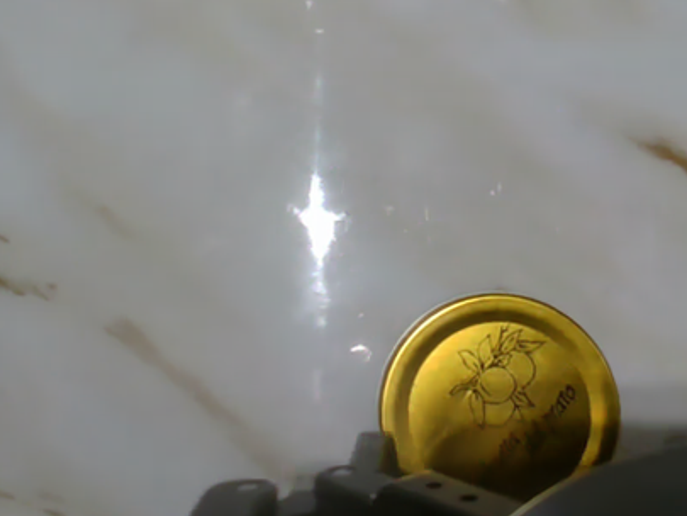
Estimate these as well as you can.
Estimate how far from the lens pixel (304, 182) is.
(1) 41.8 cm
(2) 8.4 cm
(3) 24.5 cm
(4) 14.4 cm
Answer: (3)
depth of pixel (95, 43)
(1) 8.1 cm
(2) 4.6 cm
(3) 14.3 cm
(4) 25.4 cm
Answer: (4)
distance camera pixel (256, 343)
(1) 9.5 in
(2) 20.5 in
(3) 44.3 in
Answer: (1)
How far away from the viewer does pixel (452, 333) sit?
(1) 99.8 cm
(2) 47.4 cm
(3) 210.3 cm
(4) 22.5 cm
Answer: (4)
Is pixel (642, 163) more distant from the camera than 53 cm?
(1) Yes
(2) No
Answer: (2)
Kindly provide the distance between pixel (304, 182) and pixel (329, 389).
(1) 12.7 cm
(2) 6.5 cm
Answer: (2)
